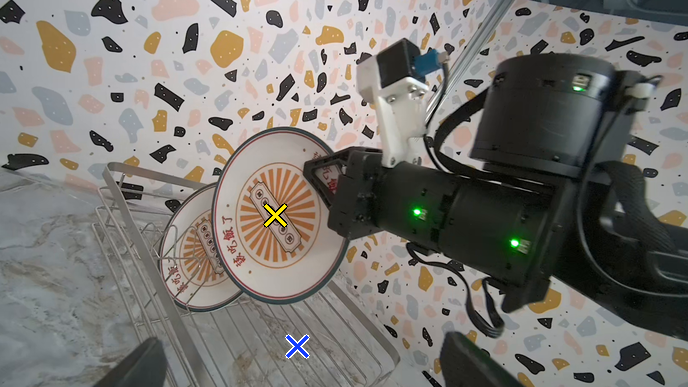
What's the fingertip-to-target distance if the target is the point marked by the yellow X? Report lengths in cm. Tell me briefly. Something like 23 centimeters.
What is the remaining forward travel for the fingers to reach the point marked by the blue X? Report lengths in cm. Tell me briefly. Close to 26 centimeters.
